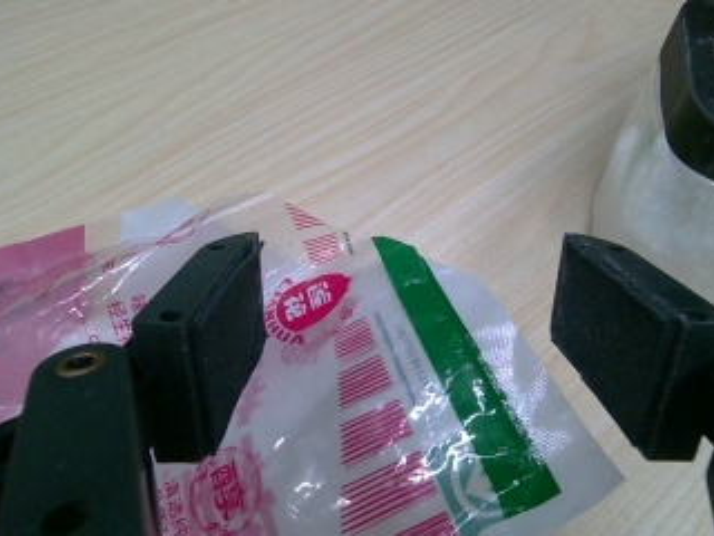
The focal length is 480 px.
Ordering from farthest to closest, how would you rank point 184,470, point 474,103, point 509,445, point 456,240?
point 474,103 > point 456,240 > point 184,470 > point 509,445

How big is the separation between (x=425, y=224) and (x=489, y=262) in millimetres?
31

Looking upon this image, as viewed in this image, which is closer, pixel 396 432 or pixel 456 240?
pixel 396 432

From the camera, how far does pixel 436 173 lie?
0.22 metres

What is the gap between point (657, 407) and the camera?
0.240 ft

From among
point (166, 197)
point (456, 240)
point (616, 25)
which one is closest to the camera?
point (456, 240)

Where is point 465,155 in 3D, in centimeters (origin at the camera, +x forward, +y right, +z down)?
(22.5, 5.1, -5.3)

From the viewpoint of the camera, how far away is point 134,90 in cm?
26.6

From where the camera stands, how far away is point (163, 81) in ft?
0.88

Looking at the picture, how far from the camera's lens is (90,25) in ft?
1.00

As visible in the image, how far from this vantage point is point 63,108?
259mm

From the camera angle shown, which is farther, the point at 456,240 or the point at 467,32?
the point at 467,32

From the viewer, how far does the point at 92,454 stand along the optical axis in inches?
2.15

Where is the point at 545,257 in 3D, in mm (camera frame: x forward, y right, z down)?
(190, 76, -4)

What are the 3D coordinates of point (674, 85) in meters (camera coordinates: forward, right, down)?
(0.129, 0.088, -0.050)

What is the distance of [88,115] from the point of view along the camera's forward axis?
255 millimetres

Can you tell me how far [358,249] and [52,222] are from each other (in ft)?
0.49

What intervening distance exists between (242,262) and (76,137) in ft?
0.67

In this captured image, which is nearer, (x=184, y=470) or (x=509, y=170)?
(x=184, y=470)

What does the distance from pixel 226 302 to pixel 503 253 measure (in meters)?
0.14

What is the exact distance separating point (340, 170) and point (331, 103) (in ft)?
0.16

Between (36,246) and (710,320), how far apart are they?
20.1 cm

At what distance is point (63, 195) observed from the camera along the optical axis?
0.22 meters
